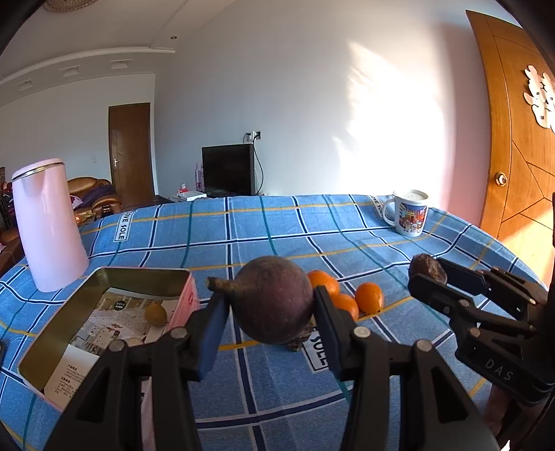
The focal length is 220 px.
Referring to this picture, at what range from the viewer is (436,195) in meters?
0.93

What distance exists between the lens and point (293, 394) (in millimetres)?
134

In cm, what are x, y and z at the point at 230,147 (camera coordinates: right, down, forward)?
(-39.4, -66.2, 172.6)

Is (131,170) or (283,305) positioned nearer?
(283,305)

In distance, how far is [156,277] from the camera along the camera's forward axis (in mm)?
230

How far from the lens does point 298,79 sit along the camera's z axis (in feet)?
4.28

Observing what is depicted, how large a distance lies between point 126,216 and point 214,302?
0.43 meters

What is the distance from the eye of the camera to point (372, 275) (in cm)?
30.0

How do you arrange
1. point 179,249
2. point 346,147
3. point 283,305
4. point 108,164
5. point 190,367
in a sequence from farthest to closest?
point 108,164
point 346,147
point 179,249
point 283,305
point 190,367

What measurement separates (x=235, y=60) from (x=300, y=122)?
108.2 cm

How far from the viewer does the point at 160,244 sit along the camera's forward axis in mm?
371

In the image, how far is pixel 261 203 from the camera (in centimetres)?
47.7

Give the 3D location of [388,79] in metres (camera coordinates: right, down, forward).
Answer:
(0.626, -0.827, 0.904)

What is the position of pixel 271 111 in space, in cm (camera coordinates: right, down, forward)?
(-4.2, -90.1, 155.6)

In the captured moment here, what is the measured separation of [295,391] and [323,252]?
257mm

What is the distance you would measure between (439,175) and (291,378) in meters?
1.19

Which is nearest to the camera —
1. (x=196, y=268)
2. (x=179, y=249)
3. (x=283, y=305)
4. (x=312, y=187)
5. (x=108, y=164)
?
(x=283, y=305)

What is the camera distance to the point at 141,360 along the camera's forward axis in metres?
0.06

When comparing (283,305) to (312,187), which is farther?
(312,187)

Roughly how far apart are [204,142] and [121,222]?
2220 millimetres

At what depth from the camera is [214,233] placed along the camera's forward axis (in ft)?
1.34

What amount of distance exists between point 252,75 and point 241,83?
0.523 feet

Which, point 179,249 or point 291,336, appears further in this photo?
point 179,249
